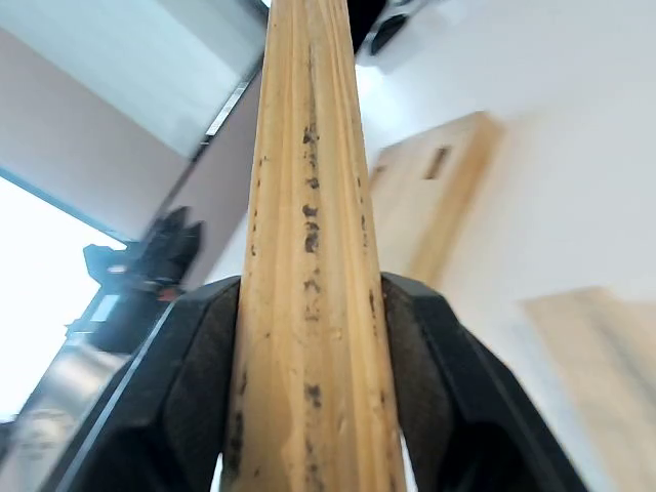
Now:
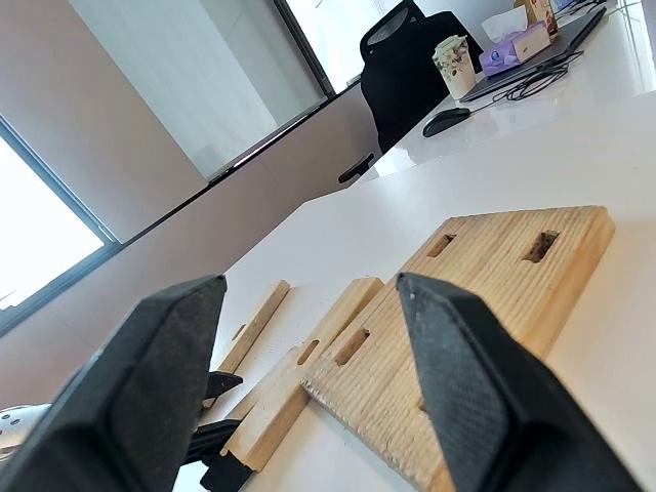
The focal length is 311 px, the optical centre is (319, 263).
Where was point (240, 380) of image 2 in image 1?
hidden
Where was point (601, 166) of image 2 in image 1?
[505, 59]
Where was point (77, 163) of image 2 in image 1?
[65, 180]
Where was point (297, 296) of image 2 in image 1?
hidden
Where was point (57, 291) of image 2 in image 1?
hidden
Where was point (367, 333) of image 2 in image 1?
hidden
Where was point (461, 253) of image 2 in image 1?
[386, 183]
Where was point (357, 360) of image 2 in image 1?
hidden
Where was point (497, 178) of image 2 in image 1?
[428, 92]
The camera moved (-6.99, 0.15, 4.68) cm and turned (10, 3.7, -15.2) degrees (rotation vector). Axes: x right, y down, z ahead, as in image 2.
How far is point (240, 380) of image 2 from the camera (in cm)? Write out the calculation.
Same point in image 1: hidden, so can't triangulate
Depth ≈ 35.0 cm
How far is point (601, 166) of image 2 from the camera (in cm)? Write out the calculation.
Same point in image 1: (505, 59)
Lens distortion: small
With the camera's turn undone = (505, 59) rotated by (-10, -3.7, 15.2) degrees = (501, 180)
Shift in x = 501 − 601 = -100 px
Pixels from centre = 501 − 319 = 182 px
Depth = (focal length × move right − pixels from centre × move ahead) ÷ shift = (311 × (-6.99) − 182 × 4.68) ÷ (-100) = (-2173.89 − 851.76) ÷ (-100) = -3025.65 ÷ (-100) = 30.3 cm
